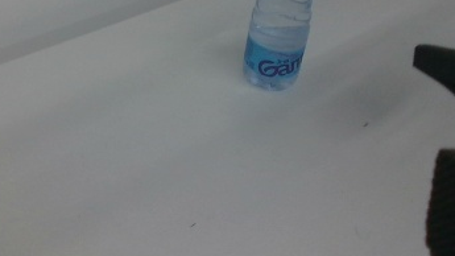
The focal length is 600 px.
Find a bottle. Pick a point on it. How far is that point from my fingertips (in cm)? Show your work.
Where the fingertips would meet: at (190, 215), depth ≈ 11.9 cm
Bottle: at (280, 24), depth ≈ 61.5 cm
Forward = object depth − fingertip depth = 61.5 − 11.9 = 49.6 cm
Right of the fingertips ≈ 10.9 cm
Down from the fingertips ≈ -6.7 cm
Distance = √(forward² + right² + down²) = √(49.6² + 10.9² + (-6.7)²) = 51.2 cm
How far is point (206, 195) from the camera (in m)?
0.539
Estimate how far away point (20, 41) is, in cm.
75.7
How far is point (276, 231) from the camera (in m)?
0.512
